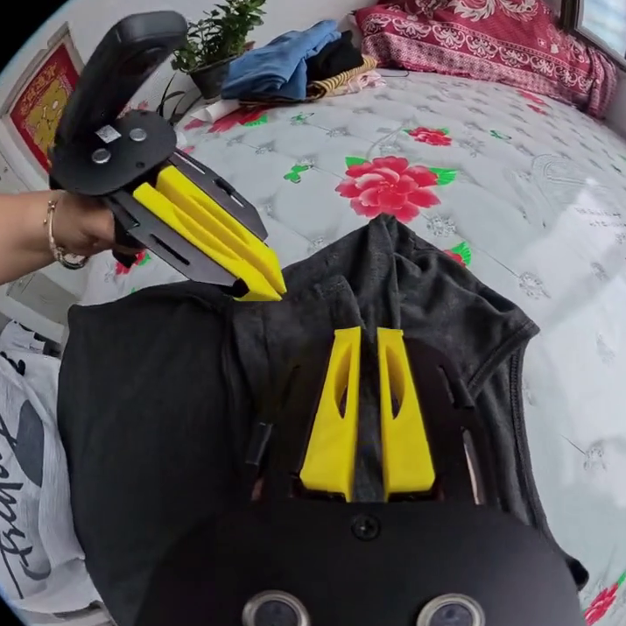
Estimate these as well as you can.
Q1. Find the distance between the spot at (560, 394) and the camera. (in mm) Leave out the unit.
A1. 119

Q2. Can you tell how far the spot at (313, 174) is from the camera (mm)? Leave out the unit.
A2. 289

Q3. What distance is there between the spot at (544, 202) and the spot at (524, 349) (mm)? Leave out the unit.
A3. 231

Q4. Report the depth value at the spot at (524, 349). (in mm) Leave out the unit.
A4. 138

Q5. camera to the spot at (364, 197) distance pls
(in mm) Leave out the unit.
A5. 251

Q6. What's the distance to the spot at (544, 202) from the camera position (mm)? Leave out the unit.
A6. 205

